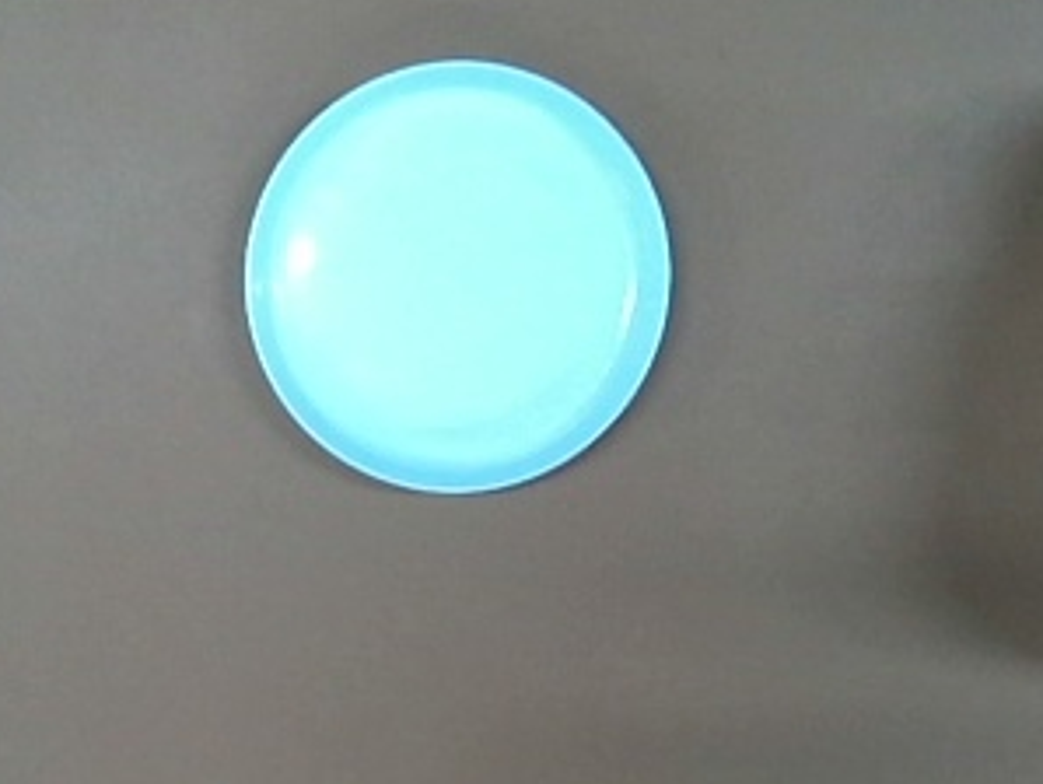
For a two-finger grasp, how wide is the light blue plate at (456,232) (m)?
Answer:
0.186 m.
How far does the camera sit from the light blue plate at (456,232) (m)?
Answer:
0.603 m.
